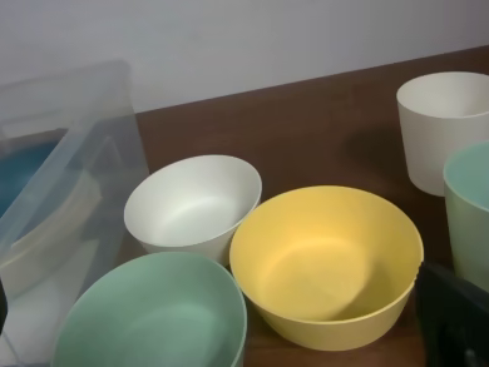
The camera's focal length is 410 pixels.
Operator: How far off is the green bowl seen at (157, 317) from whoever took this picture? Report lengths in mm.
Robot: 296mm.
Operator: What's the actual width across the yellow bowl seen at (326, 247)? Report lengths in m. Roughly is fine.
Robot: 0.12m.
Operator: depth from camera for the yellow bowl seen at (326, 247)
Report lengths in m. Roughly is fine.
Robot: 0.32m.
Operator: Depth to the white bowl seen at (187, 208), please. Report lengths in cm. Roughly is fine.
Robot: 40cm.
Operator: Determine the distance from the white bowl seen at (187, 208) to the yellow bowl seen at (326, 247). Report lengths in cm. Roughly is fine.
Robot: 14cm.
